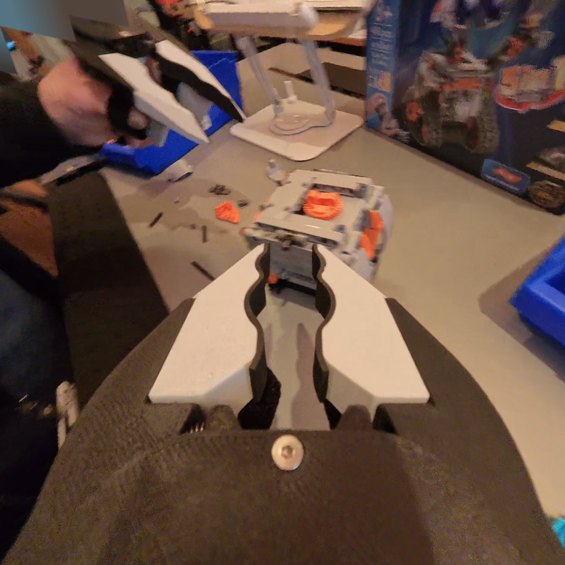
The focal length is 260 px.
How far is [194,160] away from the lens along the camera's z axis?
0.49 metres

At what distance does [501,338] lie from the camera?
219 millimetres

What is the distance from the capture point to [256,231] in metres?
0.21

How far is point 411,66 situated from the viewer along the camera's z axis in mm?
321

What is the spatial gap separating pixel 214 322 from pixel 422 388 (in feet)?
0.20

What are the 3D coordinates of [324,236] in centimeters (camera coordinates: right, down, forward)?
(3.0, -3.2, 18.0)

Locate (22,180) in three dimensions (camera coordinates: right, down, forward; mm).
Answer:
(-293, -117, 304)

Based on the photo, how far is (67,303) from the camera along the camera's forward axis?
0.31m

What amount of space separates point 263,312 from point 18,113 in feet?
1.00

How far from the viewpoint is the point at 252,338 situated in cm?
7.9

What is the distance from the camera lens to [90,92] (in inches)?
9.41

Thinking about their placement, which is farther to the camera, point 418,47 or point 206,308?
point 418,47

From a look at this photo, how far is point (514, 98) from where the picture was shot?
0.25 m

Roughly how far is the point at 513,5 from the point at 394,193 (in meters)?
0.19

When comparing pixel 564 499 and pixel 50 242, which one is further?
pixel 50 242

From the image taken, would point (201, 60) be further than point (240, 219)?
Yes

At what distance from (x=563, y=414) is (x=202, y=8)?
2.152 ft

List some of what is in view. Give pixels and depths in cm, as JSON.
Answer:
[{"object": "small blue bin", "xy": [181, 148], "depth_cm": 49.2}, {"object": "black mat", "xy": [96, 263], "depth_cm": 34.4}, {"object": "white booklet stand", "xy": [300, 127], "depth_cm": 47.1}]
